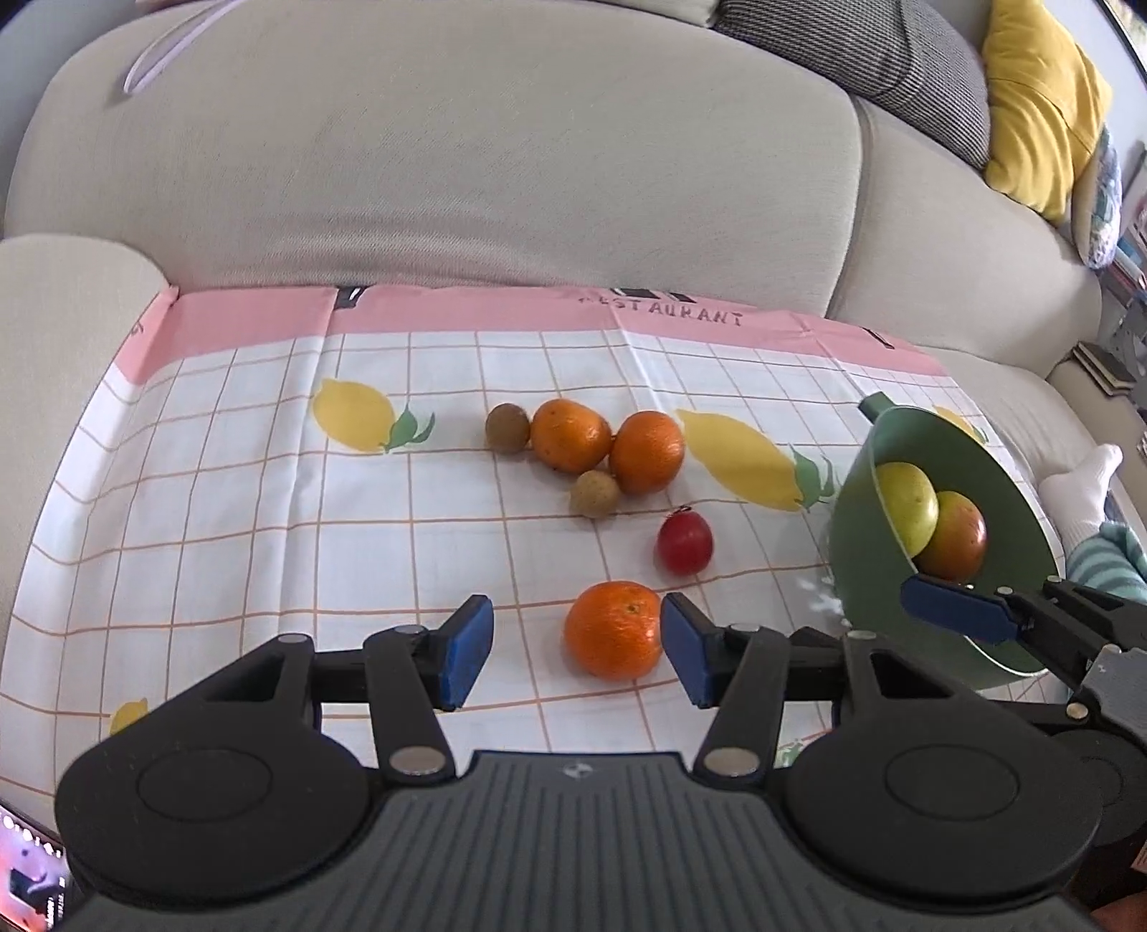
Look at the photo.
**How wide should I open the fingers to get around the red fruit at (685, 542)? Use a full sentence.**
Side to side, the width of the red fruit at (685, 542) is about 32 mm.

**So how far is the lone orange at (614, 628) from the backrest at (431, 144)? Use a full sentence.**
Taking depth into account, the lone orange at (614, 628) and the backrest at (431, 144) are 423 mm apart.

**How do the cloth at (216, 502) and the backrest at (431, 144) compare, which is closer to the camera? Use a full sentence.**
Checking the cloth at (216, 502) against the backrest at (431, 144), the one with less depth is the cloth.

